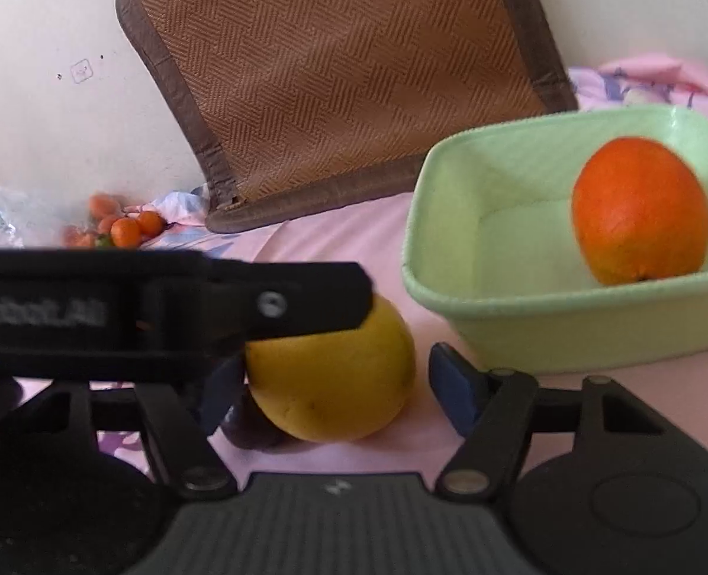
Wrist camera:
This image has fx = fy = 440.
sensor-to-spot at (14,158) distance: 18.9 inches
range the spot at (385,328) to the spot at (421,33): 12.1 inches
closer to camera (the spot at (308,207) vs the spot at (546,171)): The spot at (546,171)
